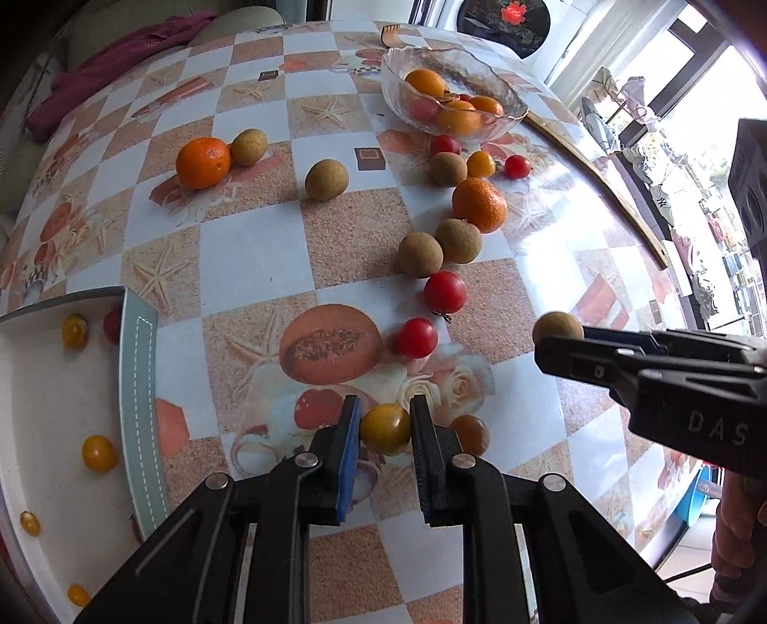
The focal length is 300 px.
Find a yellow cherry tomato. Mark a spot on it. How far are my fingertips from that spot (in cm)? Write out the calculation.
Where the fingertips would meet: pixel (385, 404), depth ≈ 13.1 cm
Yellow cherry tomato: pixel (384, 427), depth ≈ 10.8 cm
Forward = object depth - fingertip depth = 10.8 - 13.1 = -2.3 cm
Right of the fingertips ≈ 0.0 cm
Down from the fingertips ≈ 0.3 cm
Total distance = sqrt(forward^2 + right^2 + down^2) = sqrt((-2.3)^2 + 0.0^2 + 0.3^2) = 2.3 cm
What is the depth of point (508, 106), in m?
0.195
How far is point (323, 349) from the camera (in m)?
0.147
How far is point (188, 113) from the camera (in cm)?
17.3
